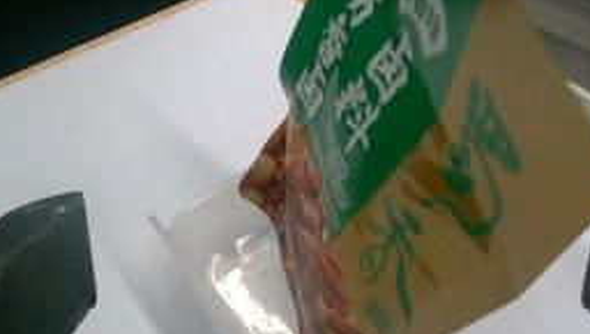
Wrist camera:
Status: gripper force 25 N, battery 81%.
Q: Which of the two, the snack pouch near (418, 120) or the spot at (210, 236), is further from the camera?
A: The farther one is the spot at (210, 236).
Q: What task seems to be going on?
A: Handling a packet over a plastic container
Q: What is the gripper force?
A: The gripper force is 25 N.
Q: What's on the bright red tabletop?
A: The tabletop is white; a clear container and a packet are there.
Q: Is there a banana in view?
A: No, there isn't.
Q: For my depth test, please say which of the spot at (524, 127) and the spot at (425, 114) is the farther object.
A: My answer is the spot at (425, 114).
